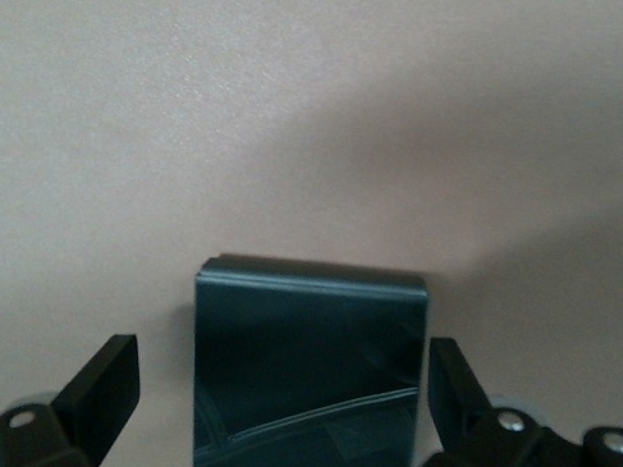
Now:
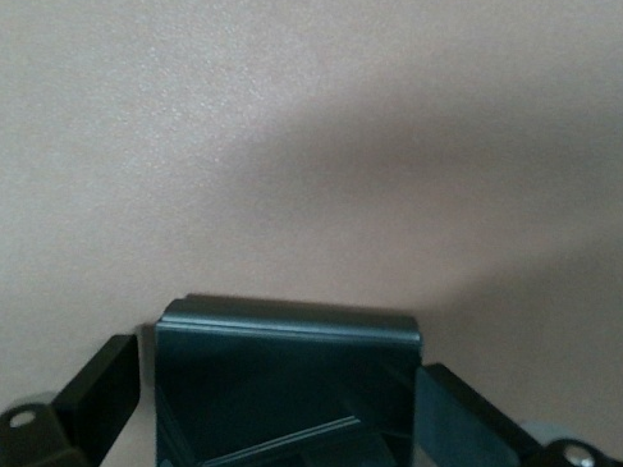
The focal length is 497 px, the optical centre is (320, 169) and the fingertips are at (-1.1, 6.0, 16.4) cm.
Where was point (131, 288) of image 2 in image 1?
[163, 252]
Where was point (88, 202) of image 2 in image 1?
[123, 176]
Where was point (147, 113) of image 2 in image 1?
[172, 95]
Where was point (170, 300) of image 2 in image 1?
[205, 259]
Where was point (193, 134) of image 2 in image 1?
[214, 113]
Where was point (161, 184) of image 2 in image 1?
[186, 159]
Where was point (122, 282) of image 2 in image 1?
[155, 247]
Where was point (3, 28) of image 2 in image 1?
[43, 24]
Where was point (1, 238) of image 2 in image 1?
[48, 209]
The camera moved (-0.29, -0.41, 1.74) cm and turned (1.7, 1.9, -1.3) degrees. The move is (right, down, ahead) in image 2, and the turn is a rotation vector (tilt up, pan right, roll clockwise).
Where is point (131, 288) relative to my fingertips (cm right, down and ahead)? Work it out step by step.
Same point in image 1: (163, 252)
Lens distortion: small
Without the rotation = (163, 252) rotated by (-1.7, -1.9, 1.3) degrees = (142, 264)
Parallax in y = 264 - 288 = -24 px
Pixels from centre = 264 - 169 = 95 px
Depth = (focal length × move down - pixels from centre × move ahead) / parallax = (497 × (-0.41) - 95 × 1.74) / (-24) = (-203.77 - 165.3) / (-24) = -369.07 / (-24) = 15.4 cm
Right of the camera = (x - centre x) × depth / focal length = (131 - 320) × 15.4 / 497 = -5.9 cm
Down from the camera = (y - centre y) × depth / focal length = (288 - 169) × 15.4 / 497 = 3.7 cm
Offset = (right, down, depth) - fingertips = (-5.9, 3.7, 15.4) - (-1.1, 6.0, 16.4) = (-4.8, -2.3, -1.0) cm
Would the fingertips close on that exact spot? no
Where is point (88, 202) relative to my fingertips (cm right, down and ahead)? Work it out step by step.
Same point in image 1: (123, 176)
Lens distortion: small
Without the rotation = (123, 176) rotated by (-1.7, -1.9, 1.3) degrees = (103, 186)
Parallax in y = 186 - 202 = -16 px
Pixels from centre = 186 - 169 = 17 px
Depth = (focal length × move down - pixels from centre × move ahead) / parallax = (497 × (-0.41) - 17 × 1.74) / (-16) = (-203.77 - 29.58) / (-16) = -233.35 / (-16) = 14.6 cm
Right of the camera = (x - centre x) × depth / focal length = (88 - 320) × 14.6 / 497 = -6.8 cm
Down from the camera = (y - centre y) × depth / focal length = (202 - 169) × 14.6 / 497 = 1.0 cm
Offset = (right, down, depth) - fingertips = (-6.8, 1.0, 14.6) - (-1.1, 6.0, 16.4) = (-5.7, -5.0, -1.8) cm
Would the fingertips close on that exact spot? no
